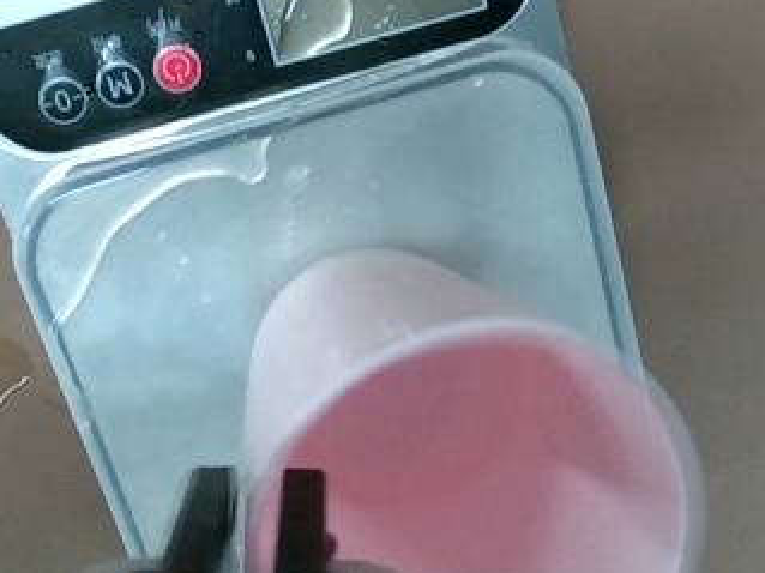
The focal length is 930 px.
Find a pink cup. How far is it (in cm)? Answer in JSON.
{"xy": [495, 459], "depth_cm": 21.4}
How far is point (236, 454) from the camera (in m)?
0.24
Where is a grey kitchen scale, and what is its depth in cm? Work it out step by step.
Pixel: (245, 80)
Edges: (17, 271), (572, 79)
Size in the image = √((572 - 17)² + (271 - 79)²) = 587 px
True size ≈ 14.2 cm
Distance = focal length × true size / size in the image = 930 × 14.2 / 587 = 22.5 cm
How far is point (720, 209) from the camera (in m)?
0.27
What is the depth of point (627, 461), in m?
0.18
